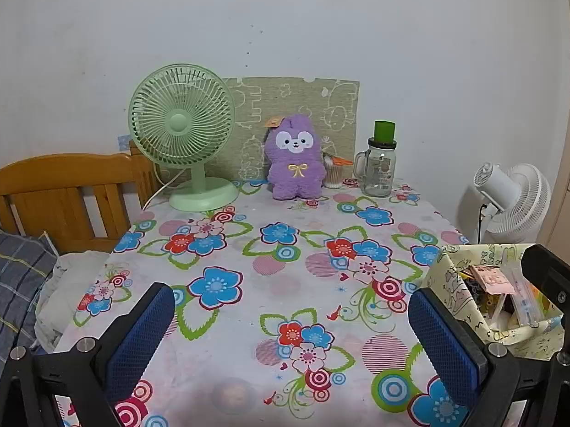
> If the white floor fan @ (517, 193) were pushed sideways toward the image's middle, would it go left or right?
left
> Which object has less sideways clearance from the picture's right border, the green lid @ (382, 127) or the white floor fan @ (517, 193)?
the white floor fan
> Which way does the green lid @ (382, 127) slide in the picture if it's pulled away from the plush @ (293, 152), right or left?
right
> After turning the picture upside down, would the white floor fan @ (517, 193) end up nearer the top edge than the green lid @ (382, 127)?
yes
